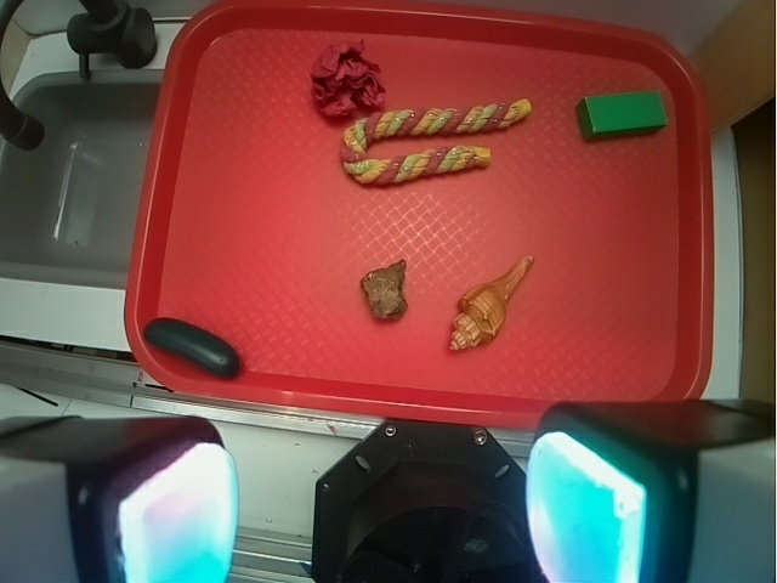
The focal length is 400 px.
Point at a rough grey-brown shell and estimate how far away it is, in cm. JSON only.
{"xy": [386, 290], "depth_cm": 26.6}
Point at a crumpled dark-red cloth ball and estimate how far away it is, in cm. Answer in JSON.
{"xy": [349, 79], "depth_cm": 27.7}
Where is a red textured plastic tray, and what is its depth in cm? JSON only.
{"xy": [268, 279], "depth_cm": 28.4}
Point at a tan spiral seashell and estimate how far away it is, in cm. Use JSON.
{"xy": [488, 305], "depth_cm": 25.9}
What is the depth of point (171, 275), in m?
0.291
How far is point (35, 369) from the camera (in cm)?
30.8
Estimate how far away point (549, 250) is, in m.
0.277
